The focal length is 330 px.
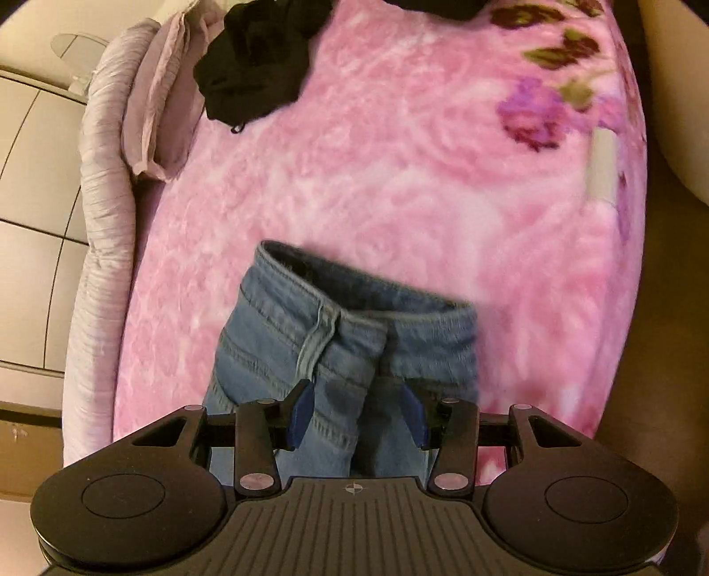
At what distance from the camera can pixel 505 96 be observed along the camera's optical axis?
0.182m

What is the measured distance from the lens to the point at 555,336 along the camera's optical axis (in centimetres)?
15.2

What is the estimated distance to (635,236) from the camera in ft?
0.446

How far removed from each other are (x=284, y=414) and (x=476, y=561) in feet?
0.228

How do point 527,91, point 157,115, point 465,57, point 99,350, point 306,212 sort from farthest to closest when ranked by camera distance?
point 99,350 > point 157,115 > point 306,212 > point 465,57 > point 527,91

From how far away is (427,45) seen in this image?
0.757 feet

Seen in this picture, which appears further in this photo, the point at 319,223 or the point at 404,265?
the point at 319,223

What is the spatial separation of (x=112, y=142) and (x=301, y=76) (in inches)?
20.46

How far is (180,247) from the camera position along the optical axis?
50.0cm

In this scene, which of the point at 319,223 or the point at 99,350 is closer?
the point at 319,223

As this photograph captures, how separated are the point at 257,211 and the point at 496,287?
27.4 centimetres

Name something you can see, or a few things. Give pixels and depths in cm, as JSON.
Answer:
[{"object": "pillow", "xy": [160, 102], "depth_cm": 52.9}, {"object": "waistband", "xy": [368, 297], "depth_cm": 21.2}, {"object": "dark garment", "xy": [257, 67], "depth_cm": 36.8}]

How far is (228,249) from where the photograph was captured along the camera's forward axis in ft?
1.257

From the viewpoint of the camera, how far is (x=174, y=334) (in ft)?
1.517

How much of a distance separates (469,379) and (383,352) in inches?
1.84

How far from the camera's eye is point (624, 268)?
5.42 inches

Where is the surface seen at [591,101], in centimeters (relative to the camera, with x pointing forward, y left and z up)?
(14.4, -15.7, 13.5)

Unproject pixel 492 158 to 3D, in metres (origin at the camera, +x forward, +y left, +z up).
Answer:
(0.186, -0.089, 0.096)
